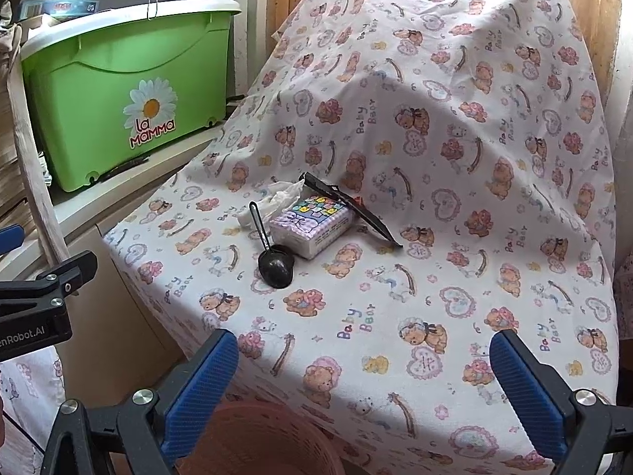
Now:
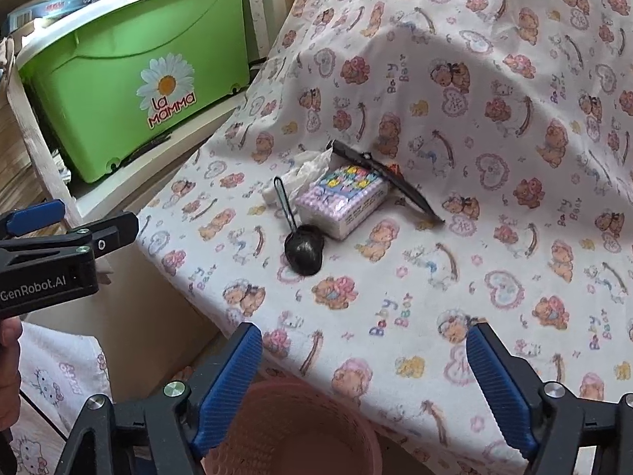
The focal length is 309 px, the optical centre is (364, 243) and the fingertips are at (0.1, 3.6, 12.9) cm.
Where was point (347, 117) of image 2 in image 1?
[318, 153]
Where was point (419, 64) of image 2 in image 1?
[386, 109]
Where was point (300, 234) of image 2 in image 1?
[273, 252]
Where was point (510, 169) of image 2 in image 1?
[462, 202]
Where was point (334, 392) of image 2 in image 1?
[305, 389]
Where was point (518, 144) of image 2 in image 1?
[469, 180]
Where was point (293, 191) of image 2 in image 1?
[266, 216]
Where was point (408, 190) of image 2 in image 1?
[370, 218]
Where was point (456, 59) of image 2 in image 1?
[418, 105]
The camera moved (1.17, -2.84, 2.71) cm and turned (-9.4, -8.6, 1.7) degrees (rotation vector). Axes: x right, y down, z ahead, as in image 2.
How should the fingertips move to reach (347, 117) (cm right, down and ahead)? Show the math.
In image 1: (318, 153)
Lens distortion: too large to triangulate
Depth ≈ 31.3 cm
Right of the camera ≈ -1.8 cm
Down from the camera ≈ -13.6 cm
Offset = (right, down, depth) - fingertips = (-1.8, -13.6, 31.3) - (0.1, 3.6, 12.9) = (-1.9, -17.2, 18.4) cm
Between the fingers? no
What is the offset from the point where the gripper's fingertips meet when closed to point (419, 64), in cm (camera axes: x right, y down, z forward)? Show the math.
In image 1: (386, 109)
Lens distortion: too large to triangulate
Depth ≈ 24.5 cm
Right of the camera ≈ 5.0 cm
Down from the camera ≈ -16.3 cm
Offset = (right, down, depth) - fingertips = (5.0, -16.3, 24.5) - (0.1, 3.6, 12.9) = (4.9, -19.9, 11.6) cm
Between the fingers? no
